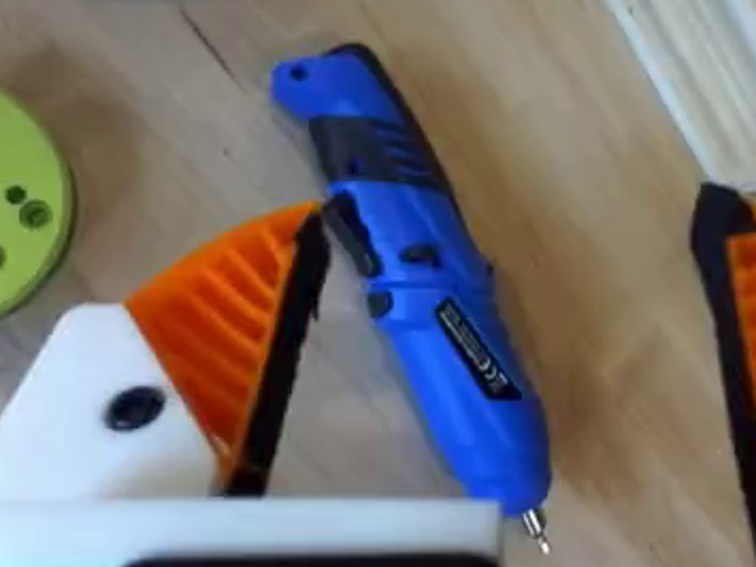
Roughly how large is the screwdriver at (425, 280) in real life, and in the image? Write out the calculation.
Actual span ≈ 22.9 cm
Endpoints: (316, 56), (543, 520)
Apparent span = √((543 - 316)² + (520 - 56)²) = 517 px
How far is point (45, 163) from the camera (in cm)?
26.2
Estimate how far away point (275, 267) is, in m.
0.154
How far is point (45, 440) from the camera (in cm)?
10.9
